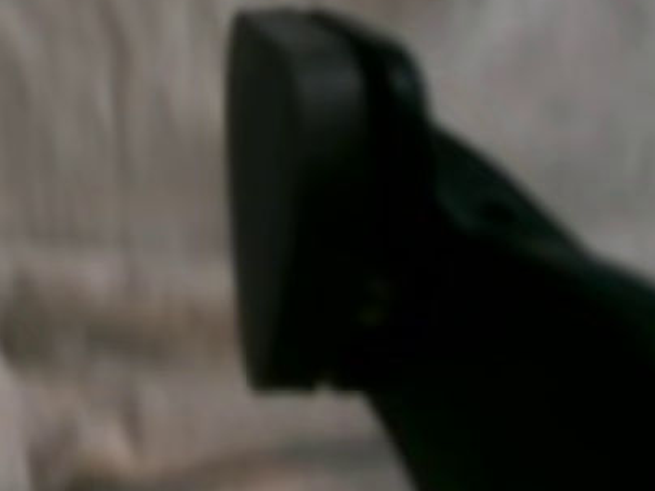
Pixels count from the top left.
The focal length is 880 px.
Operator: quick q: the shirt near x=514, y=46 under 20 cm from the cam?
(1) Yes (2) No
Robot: (2)
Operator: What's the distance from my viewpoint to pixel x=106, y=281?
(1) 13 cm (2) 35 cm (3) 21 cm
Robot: (3)
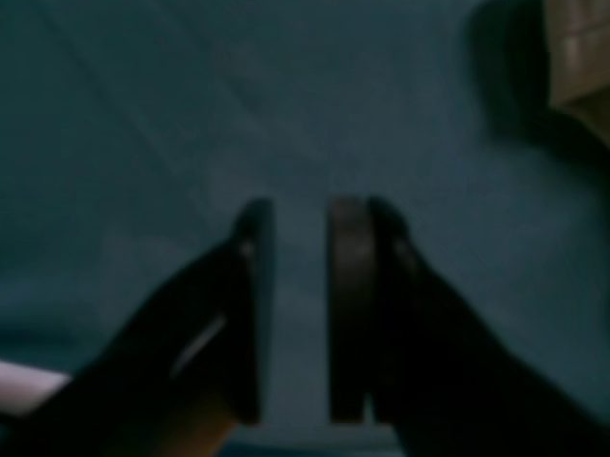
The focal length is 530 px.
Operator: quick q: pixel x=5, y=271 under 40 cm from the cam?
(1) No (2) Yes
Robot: (2)
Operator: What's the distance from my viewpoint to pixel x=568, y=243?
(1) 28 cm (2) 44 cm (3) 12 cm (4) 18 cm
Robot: (4)
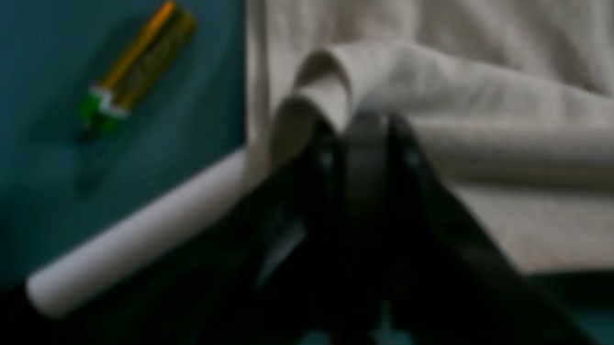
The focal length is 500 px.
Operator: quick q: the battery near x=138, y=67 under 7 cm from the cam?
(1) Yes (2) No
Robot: (2)
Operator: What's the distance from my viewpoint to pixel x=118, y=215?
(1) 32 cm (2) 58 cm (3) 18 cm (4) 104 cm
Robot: (3)
